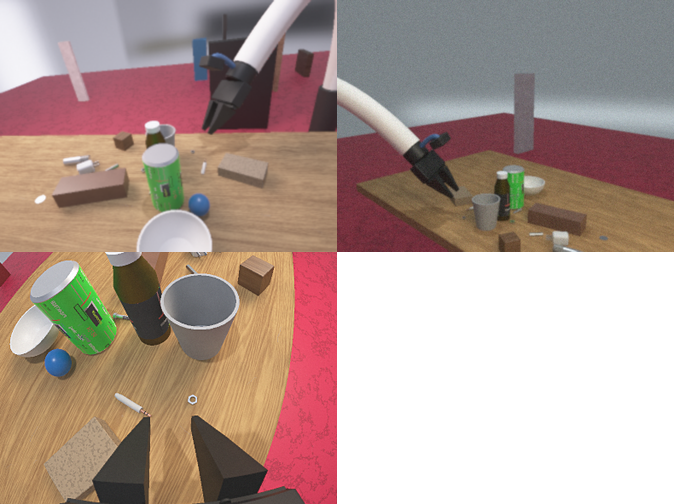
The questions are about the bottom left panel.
> please estimate depth for point (x=325, y=300)
1.026 m
> Q: distance between the can near (x=74, y=307) and the plug near (x=132, y=404)?
0.124 m
> What is the distance between the camera and the ball near (x=58, y=363)?
0.227 m
